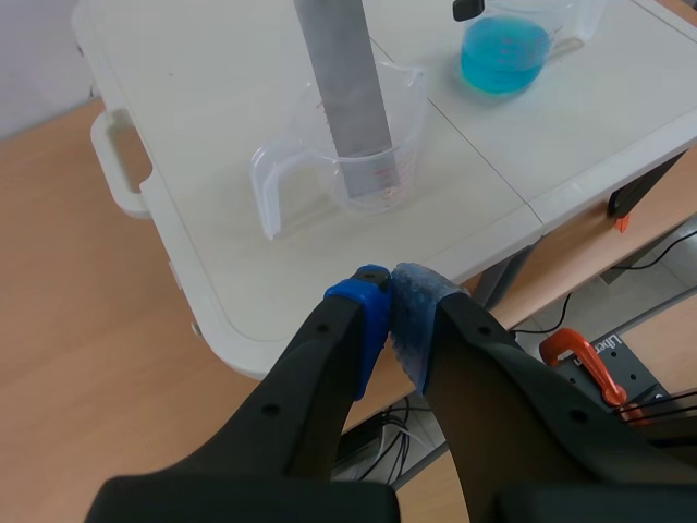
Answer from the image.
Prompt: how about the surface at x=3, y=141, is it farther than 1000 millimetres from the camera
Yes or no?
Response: no

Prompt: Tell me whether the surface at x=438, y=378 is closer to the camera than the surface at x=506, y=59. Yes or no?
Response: yes

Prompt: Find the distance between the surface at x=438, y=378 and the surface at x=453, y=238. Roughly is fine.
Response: Approximately 248 millimetres.

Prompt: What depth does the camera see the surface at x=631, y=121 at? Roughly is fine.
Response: 374 millimetres from the camera.

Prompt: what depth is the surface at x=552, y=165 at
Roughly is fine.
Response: 361 millimetres or so.

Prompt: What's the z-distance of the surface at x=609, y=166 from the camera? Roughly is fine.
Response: It's 356 millimetres away.

